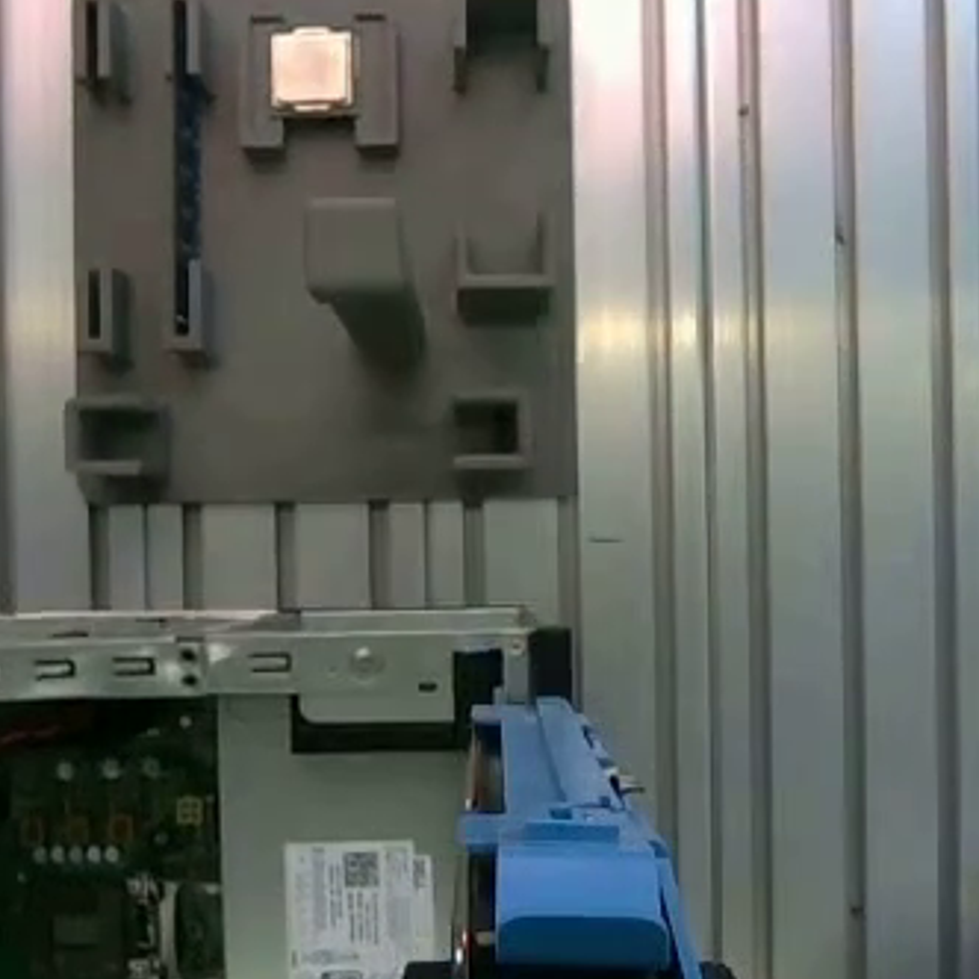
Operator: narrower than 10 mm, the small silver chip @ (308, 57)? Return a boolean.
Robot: False
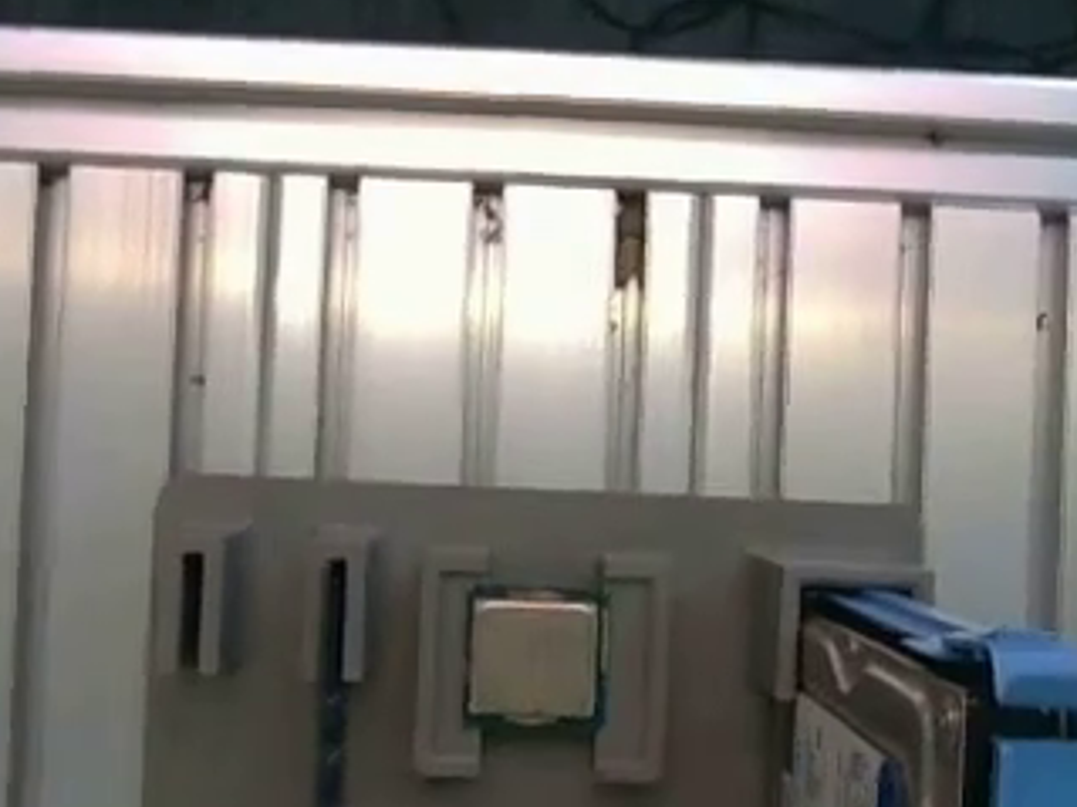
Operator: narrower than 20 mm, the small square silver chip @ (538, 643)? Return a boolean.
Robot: False
